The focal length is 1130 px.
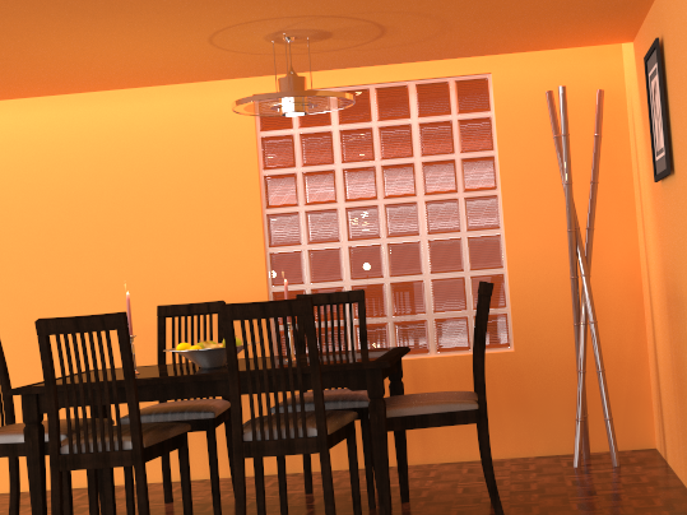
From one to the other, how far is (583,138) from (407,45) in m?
1.09

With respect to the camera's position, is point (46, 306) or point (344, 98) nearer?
point (344, 98)

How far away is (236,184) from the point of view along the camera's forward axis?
17.0 feet

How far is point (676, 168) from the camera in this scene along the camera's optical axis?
361 cm

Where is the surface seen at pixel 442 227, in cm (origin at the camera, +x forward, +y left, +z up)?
(504, -45, 13)

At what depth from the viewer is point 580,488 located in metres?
4.17

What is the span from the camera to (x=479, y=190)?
501 cm

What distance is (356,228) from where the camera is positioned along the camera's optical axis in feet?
16.7

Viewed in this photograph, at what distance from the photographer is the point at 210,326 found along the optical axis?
4.67 meters

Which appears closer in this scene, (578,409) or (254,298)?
(578,409)

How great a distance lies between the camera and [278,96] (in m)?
3.81

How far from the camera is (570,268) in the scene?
4667 millimetres

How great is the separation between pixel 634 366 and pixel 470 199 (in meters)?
1.03

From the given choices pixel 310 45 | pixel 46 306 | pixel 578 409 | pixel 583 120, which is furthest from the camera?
pixel 46 306

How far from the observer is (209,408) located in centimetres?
429

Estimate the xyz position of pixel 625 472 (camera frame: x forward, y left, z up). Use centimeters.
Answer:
(440, -111, -85)

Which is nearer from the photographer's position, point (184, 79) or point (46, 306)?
point (184, 79)

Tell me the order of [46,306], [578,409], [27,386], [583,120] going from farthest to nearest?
[46,306]
[583,120]
[578,409]
[27,386]

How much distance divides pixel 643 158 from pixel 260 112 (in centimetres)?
156

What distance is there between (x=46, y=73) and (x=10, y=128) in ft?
3.41

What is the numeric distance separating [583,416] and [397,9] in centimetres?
192

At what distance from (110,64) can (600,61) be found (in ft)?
6.92

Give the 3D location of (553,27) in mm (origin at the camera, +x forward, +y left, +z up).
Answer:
(4115, -776, 851)
